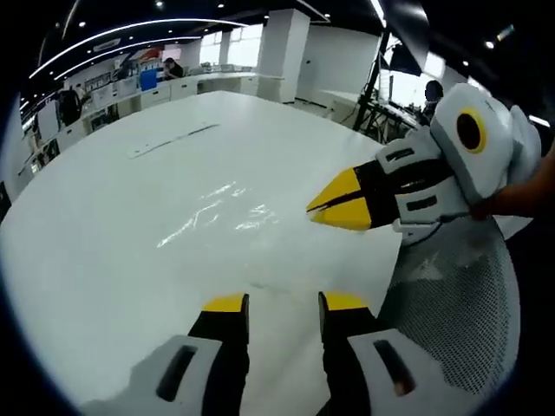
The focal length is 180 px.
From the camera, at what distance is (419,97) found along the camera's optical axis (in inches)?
83.18

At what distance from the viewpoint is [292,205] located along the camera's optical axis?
0.306 metres

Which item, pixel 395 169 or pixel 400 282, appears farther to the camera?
pixel 400 282

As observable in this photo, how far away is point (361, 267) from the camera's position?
0.234 m

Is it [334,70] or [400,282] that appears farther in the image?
[334,70]

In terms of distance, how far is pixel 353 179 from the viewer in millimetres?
138

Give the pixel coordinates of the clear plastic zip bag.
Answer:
(227, 211)

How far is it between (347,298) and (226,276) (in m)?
0.153

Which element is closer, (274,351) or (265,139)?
(274,351)

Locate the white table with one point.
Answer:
(95, 234)

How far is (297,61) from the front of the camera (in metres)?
3.650

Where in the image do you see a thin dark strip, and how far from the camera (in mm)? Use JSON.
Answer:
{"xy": [170, 140], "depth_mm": 432}

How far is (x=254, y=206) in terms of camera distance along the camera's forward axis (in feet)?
0.957

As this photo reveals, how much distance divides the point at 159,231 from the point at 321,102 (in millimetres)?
5412

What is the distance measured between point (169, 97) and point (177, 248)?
8.229ft

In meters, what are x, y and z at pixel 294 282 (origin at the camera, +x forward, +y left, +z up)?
(0.209, -0.014, -0.089)

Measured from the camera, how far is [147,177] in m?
0.308

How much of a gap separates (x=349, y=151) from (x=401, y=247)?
13.63 inches

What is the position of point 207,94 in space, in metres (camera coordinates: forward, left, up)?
(0.992, 0.506, 0.782)

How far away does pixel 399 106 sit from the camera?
1126 mm
